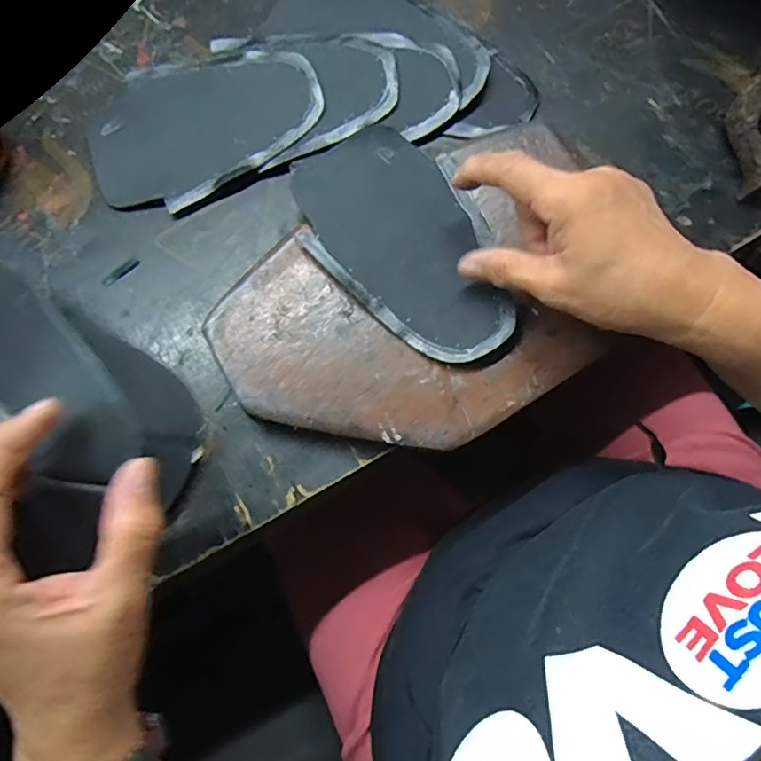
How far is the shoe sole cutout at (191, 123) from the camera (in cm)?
39.4
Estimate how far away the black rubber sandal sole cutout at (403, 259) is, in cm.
35.2
